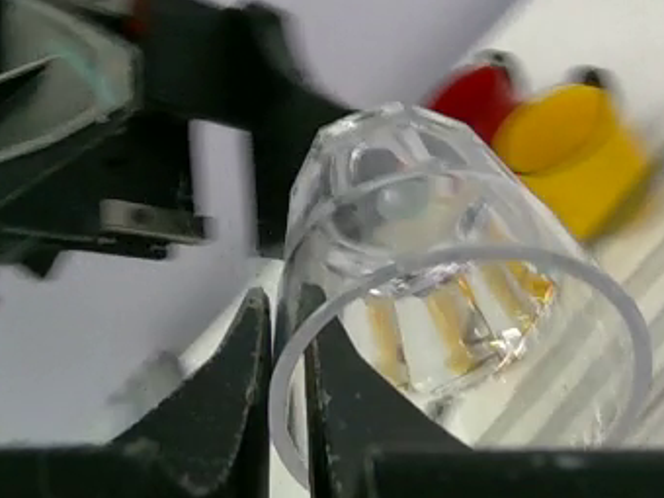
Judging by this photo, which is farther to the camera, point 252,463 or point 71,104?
point 71,104

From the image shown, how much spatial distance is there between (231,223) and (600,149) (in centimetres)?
47.2

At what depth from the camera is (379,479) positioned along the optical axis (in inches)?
1.44

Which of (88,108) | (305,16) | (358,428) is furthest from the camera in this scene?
(305,16)

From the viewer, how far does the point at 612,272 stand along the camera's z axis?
0.541 metres

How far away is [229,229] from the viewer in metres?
0.884

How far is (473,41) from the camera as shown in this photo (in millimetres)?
913

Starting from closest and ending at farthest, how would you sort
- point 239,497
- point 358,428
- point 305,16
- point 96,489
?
point 96,489
point 239,497
point 358,428
point 305,16

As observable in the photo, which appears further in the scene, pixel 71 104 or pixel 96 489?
pixel 71 104

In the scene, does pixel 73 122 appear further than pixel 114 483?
Yes

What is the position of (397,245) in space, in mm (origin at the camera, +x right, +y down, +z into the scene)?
(10, -1, 120)

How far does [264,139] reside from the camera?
0.856 ft

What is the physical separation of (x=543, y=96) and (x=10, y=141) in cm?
47.1

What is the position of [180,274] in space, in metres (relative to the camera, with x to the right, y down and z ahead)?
(-0.176, 0.029, 0.883)

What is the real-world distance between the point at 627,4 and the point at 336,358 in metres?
0.703

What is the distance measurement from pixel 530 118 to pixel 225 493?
0.571 meters

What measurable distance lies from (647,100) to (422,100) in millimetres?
336

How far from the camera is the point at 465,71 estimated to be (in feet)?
2.178

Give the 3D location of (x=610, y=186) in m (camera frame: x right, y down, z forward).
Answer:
(0.192, -0.044, 0.535)

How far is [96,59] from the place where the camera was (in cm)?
15.5

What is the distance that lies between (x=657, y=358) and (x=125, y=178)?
1.191 ft

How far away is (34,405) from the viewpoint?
0.875 metres

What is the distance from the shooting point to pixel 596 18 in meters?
0.728
